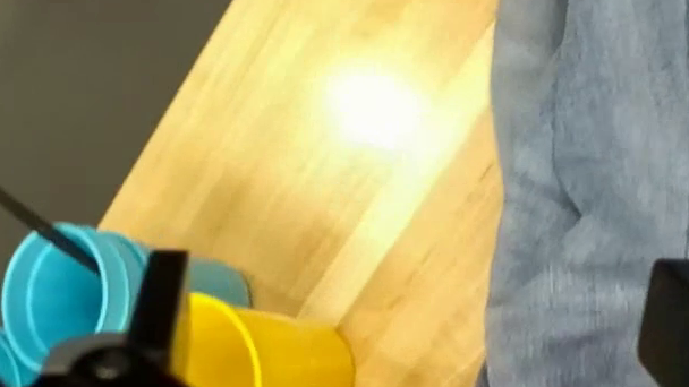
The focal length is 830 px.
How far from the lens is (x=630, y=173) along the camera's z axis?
1.299 feet

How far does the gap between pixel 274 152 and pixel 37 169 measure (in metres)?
1.711

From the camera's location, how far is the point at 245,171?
0.579 m

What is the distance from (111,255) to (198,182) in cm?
18.6

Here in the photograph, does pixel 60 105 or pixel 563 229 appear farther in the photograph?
pixel 60 105

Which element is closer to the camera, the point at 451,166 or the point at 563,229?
the point at 563,229

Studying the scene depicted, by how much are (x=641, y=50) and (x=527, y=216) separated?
9.2 centimetres

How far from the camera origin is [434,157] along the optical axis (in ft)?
1.671

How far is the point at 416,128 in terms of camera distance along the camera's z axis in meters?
0.518

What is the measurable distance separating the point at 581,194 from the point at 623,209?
0.86 inches

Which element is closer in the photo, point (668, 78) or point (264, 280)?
point (668, 78)

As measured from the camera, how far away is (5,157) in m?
2.173

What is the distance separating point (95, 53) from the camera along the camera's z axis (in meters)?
2.055

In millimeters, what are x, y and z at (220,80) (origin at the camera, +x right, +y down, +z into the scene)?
(-91, -83, 602)

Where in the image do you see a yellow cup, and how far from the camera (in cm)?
(300, 362), 42.7 cm

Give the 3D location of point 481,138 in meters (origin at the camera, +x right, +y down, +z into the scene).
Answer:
(0.079, -0.032, 0.497)

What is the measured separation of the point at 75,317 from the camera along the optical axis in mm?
463

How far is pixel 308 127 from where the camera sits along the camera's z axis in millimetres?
556
